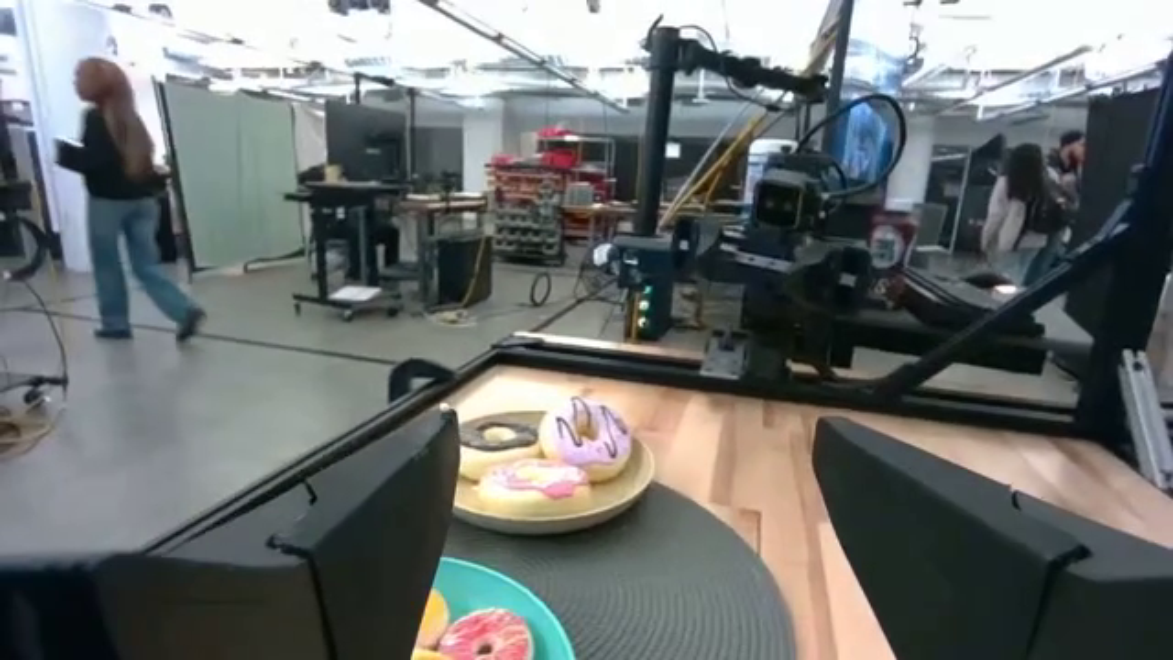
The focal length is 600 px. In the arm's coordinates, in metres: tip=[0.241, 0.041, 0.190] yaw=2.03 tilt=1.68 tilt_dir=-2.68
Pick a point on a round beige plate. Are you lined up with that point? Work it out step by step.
Round beige plate: pixel (616, 494)
Going straight down, the gripper lands: below the picture
Error right in the picture ≈ 0.014 m
Error up in the picture ≈ 0.274 m
Picture right, in the arm's axes = (cos(yaw), sin(yaw)) = (cos(2.03), sin(2.03)) = (-0.443, 0.896)
Picture up, in the arm's axes = (-sin(yaw), cos(yaw)) = (-0.896, -0.443)
Move = error right × picture right + error up × picture up = 0.014 × (-0.443, 0.896) + 0.274 × (-0.896, -0.443) = (-0.252, -0.109) m
Goal = tip + move = (0.241, 0.041) + (-0.252, -0.109) = (-0.011, -0.068) m
Distance to move = √((-0.252)² + (-0.109)²) = 0.275 m
Lined up (within 0.02 m)? 0.275 ≥ 0.02, so no
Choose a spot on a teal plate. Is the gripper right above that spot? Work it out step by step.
Teal plate: pixel (473, 587)
Going straight down, the gripper lands: below the picture
Error right in the picture ≈ -0.066 m
Error up in the picture ≈ 0.175 m
Picture right, in the arm's axes = (cos(yaw), sin(yaw)) = (cos(2.03), sin(2.03)) = (-0.443, 0.896)
Picture up, in the arm's axes = (-sin(yaw), cos(yaw)) = (-0.896, -0.443)
Move = error right × picture right + error up × picture up = -0.066 × (-0.443, 0.896) + 0.175 × (-0.896, -0.443) = (-0.128, -0.137) m
Goal = tip + move = (0.241, 0.041) + (-0.128, -0.137) = (0.113, -0.096) m
Distance to move = √((-0.128)² + (-0.137)²) = 0.187 m
Lined up (within 0.02 m)? 0.187 ≥ 0.02, so no
